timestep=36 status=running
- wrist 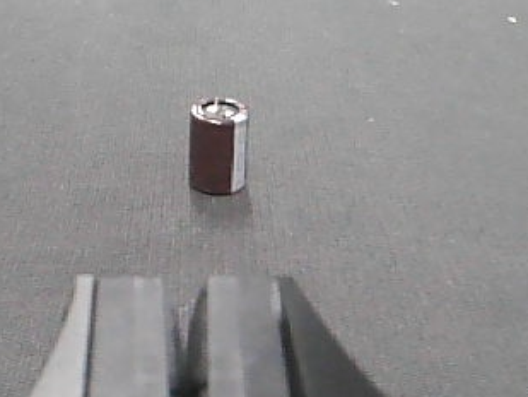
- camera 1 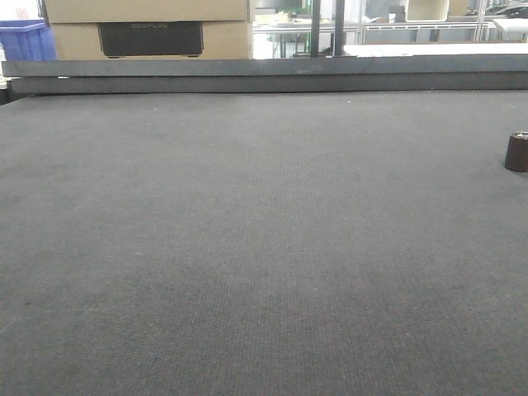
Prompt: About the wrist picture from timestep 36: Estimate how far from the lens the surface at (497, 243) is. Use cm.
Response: 42.8 centimeters

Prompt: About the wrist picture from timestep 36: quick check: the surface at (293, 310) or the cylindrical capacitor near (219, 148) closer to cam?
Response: The surface at (293, 310)

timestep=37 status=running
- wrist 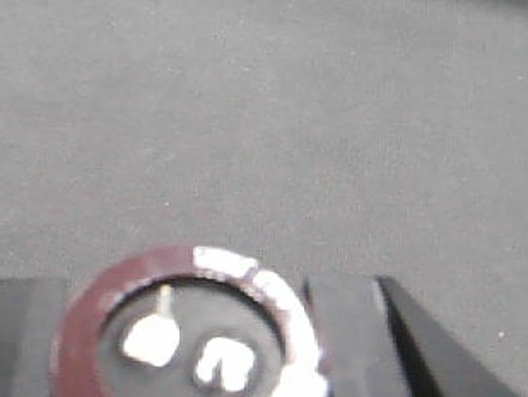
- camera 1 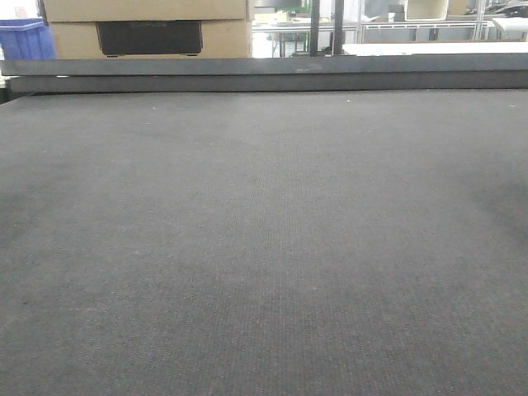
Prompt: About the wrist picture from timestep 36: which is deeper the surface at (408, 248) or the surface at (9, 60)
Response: The surface at (9, 60)

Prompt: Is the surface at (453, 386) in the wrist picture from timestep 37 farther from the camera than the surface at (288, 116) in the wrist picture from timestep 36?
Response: No

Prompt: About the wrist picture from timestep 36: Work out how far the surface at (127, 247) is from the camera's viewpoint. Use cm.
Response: 39.4 centimeters

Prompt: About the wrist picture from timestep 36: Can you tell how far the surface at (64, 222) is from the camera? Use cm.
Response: 40.7 centimeters

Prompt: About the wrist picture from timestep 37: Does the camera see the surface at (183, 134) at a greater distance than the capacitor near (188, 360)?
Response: Yes

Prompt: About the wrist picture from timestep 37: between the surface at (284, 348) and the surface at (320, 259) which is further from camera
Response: The surface at (320, 259)

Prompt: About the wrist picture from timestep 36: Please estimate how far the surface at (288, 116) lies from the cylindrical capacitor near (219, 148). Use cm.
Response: 11.7 centimeters

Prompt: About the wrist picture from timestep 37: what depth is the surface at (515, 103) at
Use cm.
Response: 74.7 centimeters

